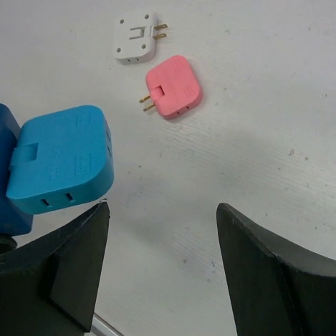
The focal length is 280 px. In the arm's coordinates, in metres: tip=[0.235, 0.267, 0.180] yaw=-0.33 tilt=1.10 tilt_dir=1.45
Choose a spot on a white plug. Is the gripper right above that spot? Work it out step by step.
White plug: pixel (136, 36)
Spot straight below the gripper: (222, 219)
Error right in the picture ≈ -0.094 m
Error up in the picture ≈ 0.228 m
Picture right, in the arm's axes = (cos(yaw), sin(yaw)) = (cos(-0.33), sin(-0.33)) = (0.946, -0.324)
Picture up, in the arm's axes = (-sin(yaw), cos(yaw)) = (0.324, 0.946)
Move = error right × picture right + error up × picture up = -0.094 × (0.946, -0.324) + 0.228 × (0.324, 0.946) = (-0.015, 0.246) m
Goal = tip + move = (0.235, 0.267) + (-0.015, 0.246) = (0.220, 0.513) m
Length of the move = √((-0.015)² + 0.246²) = 0.246 m
Lined up (within 0.02 m)? 0.246 ≥ 0.02, so no
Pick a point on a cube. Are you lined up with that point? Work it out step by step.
Cube: pixel (173, 87)
Spot straight below the gripper: (222, 219)
Error right in the picture ≈ -0.046 m
Error up in the picture ≈ 0.150 m
Picture right, in the arm's axes = (cos(yaw), sin(yaw)) = (cos(-0.33), sin(-0.33)) = (0.946, -0.324)
Picture up, in the arm's axes = (-sin(yaw), cos(yaw)) = (0.324, 0.946)
Move = error right × picture right + error up × picture up = -0.046 × (0.946, -0.324) + 0.150 × (0.324, 0.946) = (0.005, 0.157) m
Goal = tip + move = (0.235, 0.267) + (0.005, 0.157) = (0.240, 0.424) m
Length of the move = √(0.005² + 0.157²) = 0.157 m
Lined up (within 0.02 m)? 0.157 ≥ 0.02, so no
